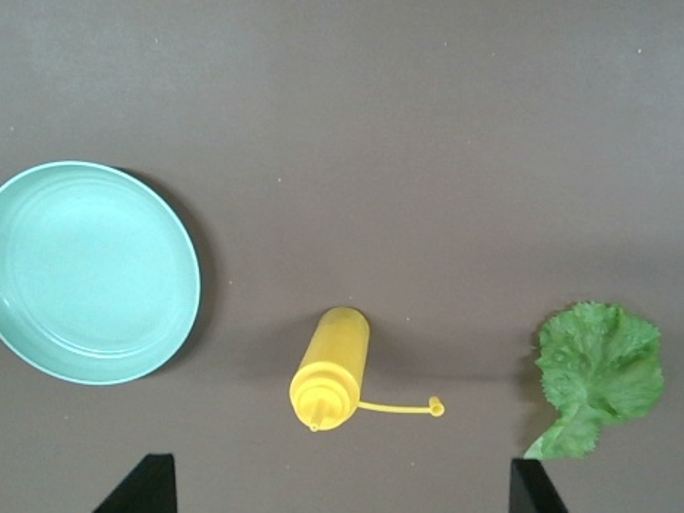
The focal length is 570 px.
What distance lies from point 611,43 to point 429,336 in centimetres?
29.1

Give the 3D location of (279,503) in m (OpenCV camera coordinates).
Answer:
(-0.061, 0.244, 0.564)

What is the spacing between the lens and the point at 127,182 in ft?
1.612

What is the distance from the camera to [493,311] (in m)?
0.505

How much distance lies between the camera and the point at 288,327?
1.719 ft

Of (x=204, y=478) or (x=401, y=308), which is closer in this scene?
(x=401, y=308)

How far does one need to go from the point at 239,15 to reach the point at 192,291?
23.4 cm

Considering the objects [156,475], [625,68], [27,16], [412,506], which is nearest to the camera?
[156,475]

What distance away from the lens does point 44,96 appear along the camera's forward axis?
1.637ft

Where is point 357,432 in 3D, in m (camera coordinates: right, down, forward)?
(0.015, 0.168, 0.541)

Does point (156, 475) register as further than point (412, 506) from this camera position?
No

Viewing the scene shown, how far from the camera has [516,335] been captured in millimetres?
508

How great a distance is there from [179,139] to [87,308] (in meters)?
0.176

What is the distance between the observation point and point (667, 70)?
44.9 cm

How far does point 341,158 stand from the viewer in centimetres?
48.8

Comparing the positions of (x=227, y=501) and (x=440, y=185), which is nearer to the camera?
(x=440, y=185)

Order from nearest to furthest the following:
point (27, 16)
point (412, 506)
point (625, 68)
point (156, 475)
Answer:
1. point (156, 475)
2. point (625, 68)
3. point (27, 16)
4. point (412, 506)

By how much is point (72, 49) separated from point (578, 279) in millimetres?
473

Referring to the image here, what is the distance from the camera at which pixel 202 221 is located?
1.672 feet

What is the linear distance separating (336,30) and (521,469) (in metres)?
0.410

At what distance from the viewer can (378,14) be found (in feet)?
1.512

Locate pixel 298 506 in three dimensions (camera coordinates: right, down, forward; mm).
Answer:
(-43, 247, 563)

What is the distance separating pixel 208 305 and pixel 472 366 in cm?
24.7
